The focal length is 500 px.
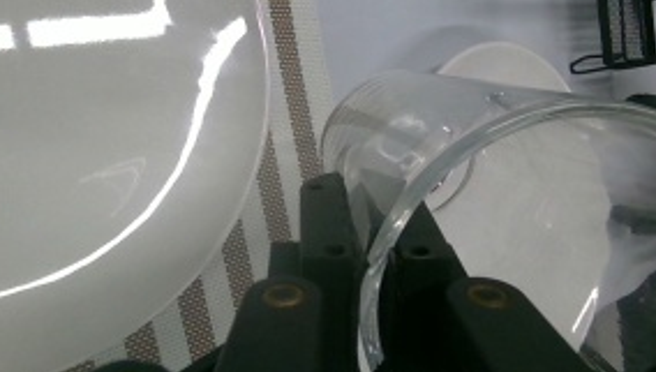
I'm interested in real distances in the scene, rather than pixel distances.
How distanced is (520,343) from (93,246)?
0.151m

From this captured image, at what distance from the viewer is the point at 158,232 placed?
0.587 ft

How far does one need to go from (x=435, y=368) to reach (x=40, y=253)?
0.139 metres

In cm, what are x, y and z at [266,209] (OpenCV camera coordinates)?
(-2.7, 1.0, 21.8)

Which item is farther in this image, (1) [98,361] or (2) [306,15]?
(2) [306,15]

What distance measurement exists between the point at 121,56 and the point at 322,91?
0.093 m

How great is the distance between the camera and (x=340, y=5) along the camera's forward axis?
9.66 inches

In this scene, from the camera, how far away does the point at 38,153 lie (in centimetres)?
16.2

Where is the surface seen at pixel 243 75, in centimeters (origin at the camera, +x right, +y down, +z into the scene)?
(-3.4, -4.4, 19.6)

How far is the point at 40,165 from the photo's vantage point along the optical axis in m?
0.163

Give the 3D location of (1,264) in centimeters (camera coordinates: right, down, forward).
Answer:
(-10.5, 2.5, 15.5)

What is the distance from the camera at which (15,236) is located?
15.7 centimetres

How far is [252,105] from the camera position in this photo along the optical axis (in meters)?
0.196

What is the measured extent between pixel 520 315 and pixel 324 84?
185 millimetres

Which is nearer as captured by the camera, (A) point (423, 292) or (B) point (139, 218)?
(A) point (423, 292)

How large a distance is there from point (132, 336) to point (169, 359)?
0.018m

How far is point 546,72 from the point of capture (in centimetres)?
31.8

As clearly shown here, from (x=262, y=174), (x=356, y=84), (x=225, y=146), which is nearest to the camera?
(x=225, y=146)

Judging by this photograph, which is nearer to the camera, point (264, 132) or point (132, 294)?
point (132, 294)

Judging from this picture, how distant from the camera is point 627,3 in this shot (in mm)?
396

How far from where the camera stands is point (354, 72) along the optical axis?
9.84 inches

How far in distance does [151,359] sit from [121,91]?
3.96 inches

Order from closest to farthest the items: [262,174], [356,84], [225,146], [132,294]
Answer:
[132,294] → [225,146] → [262,174] → [356,84]
